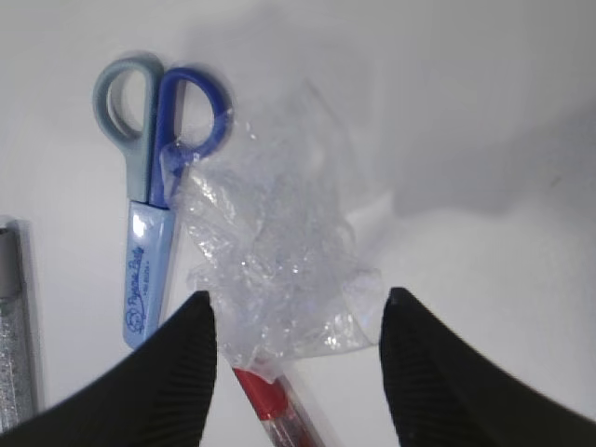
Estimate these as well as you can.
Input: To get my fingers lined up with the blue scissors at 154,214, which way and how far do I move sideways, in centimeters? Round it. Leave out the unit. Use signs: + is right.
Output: -6
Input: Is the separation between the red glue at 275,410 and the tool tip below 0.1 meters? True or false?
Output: true
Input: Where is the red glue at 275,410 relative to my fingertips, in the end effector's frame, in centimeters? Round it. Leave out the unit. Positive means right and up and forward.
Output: [-1, -8, 3]
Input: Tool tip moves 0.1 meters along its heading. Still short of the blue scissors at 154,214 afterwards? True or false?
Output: false
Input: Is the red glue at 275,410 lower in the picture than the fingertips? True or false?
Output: true
